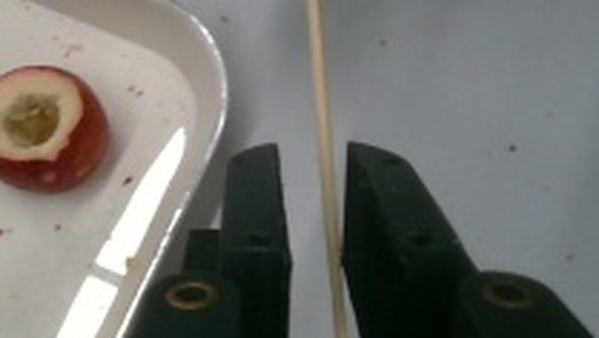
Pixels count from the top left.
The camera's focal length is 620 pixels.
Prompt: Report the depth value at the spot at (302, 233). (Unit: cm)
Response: 16.0 centimetres

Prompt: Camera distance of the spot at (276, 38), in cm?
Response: 17.4 centimetres

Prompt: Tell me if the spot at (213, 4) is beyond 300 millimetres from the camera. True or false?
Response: false

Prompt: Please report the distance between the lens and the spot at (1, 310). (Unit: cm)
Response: 14.5 centimetres

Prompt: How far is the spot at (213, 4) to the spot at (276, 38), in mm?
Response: 21 millimetres

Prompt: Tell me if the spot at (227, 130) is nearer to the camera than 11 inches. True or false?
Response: true

